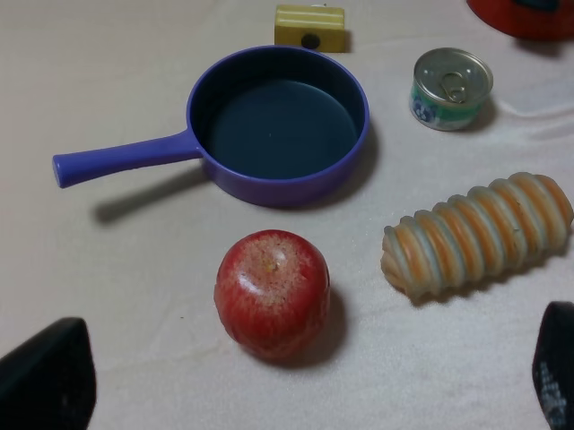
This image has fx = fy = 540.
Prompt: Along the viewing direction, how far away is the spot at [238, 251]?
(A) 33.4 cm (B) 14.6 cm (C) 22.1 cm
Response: (A)

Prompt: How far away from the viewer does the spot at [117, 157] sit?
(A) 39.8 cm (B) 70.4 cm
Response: (A)

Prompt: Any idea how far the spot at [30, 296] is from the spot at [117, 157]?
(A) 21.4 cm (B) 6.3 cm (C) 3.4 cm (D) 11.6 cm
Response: (D)

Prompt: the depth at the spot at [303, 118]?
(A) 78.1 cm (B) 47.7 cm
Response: (B)

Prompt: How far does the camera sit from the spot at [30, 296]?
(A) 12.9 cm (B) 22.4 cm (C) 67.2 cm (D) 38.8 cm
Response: (D)

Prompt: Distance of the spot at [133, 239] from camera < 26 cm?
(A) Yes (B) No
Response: (B)

